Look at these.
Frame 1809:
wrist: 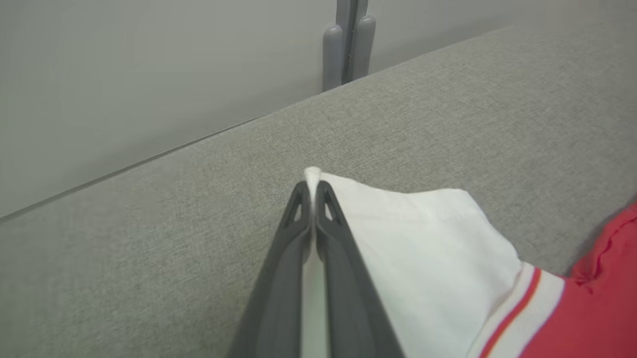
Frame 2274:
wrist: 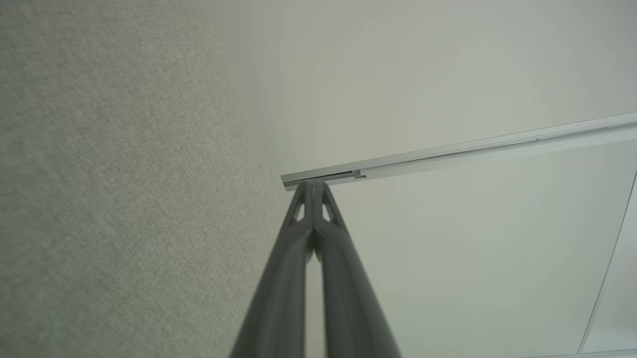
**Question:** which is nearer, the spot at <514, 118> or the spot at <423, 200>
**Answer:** the spot at <514, 118>

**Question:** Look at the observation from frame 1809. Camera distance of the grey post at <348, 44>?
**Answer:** 0.493 metres

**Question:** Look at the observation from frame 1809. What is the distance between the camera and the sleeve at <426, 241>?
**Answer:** 0.144 metres

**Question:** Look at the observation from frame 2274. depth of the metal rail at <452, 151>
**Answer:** 0.677 metres

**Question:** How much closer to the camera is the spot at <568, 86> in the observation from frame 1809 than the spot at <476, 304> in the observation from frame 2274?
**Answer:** 0.731 metres

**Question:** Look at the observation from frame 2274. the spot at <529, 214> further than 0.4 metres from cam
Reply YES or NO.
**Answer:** YES

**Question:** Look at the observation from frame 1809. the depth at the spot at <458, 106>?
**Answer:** 0.194 metres

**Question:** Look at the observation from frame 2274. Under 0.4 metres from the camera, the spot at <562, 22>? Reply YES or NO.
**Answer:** NO

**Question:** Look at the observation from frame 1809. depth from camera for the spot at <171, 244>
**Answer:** 0.157 metres

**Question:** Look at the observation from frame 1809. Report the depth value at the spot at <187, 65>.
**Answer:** 0.384 metres

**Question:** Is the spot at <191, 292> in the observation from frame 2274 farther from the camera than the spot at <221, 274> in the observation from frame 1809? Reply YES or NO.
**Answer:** YES

